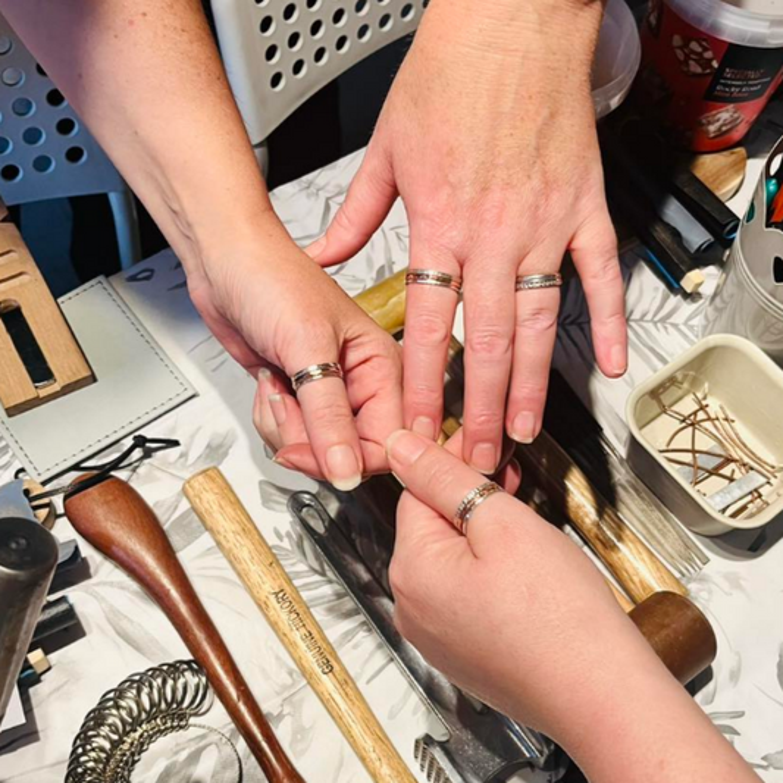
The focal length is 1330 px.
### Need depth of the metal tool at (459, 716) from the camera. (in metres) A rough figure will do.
0.53m.

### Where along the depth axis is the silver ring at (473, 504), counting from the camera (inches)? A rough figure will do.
20in.

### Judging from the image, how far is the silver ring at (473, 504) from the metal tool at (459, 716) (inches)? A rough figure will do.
4in.

